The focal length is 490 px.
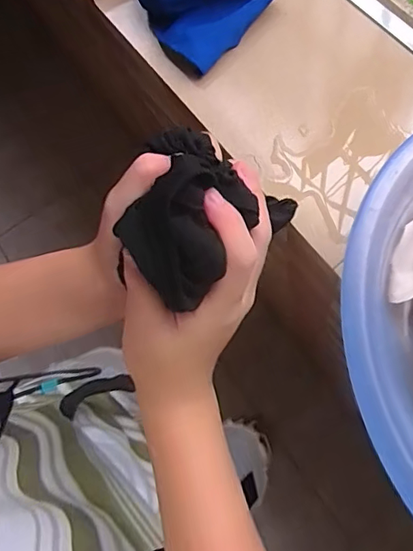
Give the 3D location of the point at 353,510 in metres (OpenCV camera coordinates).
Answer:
(0.355, 0.512, 1.271)

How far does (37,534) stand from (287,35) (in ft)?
2.892

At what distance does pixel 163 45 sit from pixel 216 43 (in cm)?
6.0

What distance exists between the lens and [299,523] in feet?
4.309

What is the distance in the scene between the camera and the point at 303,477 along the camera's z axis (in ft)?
4.361

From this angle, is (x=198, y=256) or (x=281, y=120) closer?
(x=198, y=256)

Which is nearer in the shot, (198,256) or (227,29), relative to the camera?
(198,256)

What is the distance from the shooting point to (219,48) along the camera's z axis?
1.660ft

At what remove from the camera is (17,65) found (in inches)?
70.96

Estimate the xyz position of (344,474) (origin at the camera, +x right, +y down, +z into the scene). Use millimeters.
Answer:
(343, 446, 1292)

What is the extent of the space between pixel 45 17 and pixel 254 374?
143.9 cm

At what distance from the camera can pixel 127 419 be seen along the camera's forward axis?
684mm

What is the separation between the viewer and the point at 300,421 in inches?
52.86

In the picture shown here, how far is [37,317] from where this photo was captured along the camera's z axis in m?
0.329

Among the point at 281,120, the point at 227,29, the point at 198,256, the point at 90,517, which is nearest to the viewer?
the point at 198,256

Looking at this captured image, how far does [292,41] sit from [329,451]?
0.977m

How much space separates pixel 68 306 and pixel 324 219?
0.234m

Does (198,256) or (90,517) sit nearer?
(198,256)

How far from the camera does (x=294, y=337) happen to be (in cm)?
133.7

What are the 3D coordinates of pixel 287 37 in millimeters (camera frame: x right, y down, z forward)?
(163, -497, 932)

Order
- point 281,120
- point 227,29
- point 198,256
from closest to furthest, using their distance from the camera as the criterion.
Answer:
point 198,256, point 227,29, point 281,120

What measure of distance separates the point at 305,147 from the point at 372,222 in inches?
34.46

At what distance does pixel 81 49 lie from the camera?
1702mm
